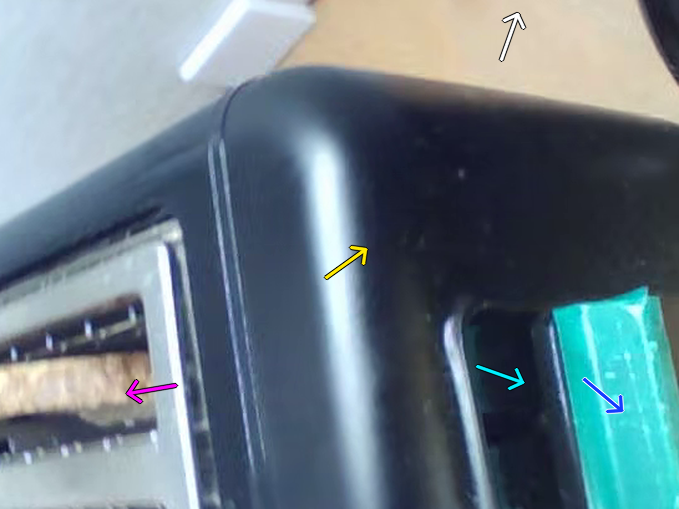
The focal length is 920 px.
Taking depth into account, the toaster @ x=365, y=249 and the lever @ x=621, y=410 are 3 inches apart.
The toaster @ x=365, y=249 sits 11 inches from the camera.
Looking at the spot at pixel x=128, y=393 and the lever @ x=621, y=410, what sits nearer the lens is the lever @ x=621, y=410.
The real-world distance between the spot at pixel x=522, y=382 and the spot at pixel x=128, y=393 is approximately 8 inches.
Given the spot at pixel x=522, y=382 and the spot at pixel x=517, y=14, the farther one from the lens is the spot at pixel x=517, y=14.
